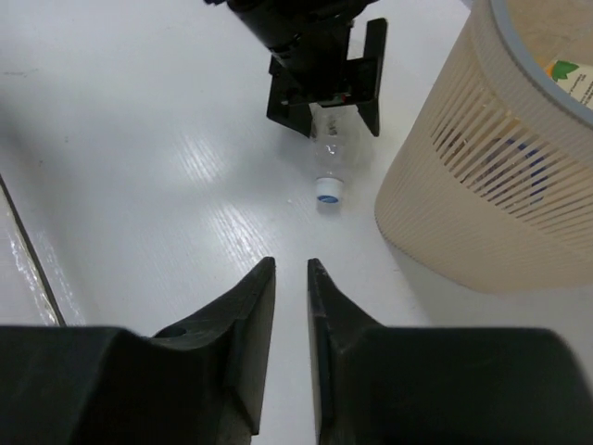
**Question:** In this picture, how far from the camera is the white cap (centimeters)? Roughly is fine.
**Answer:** 42 cm

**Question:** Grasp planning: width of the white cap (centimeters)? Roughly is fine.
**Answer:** 3 cm

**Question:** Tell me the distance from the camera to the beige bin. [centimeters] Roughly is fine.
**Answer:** 24 cm

